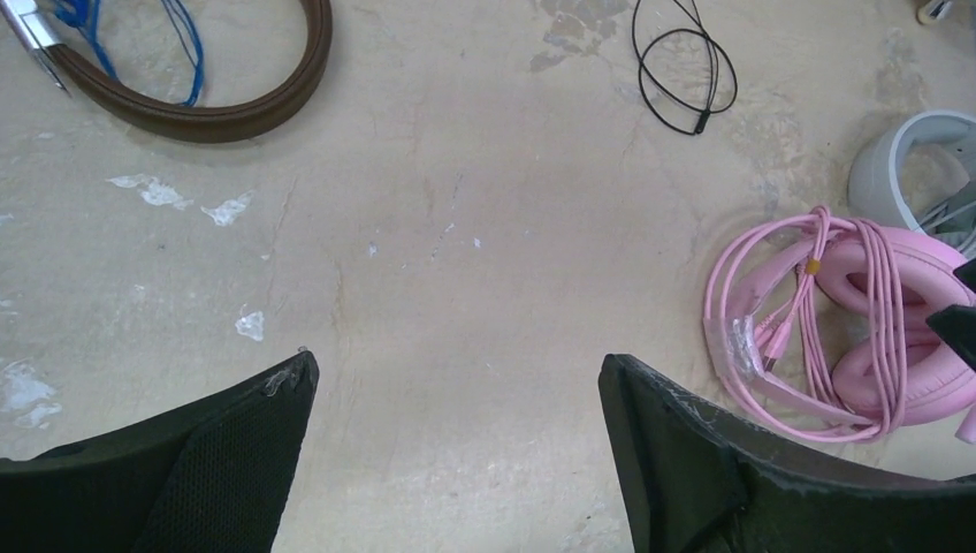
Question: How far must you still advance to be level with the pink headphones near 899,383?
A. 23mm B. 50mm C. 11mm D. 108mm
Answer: D. 108mm

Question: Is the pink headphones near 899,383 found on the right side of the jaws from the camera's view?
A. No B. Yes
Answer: B. Yes

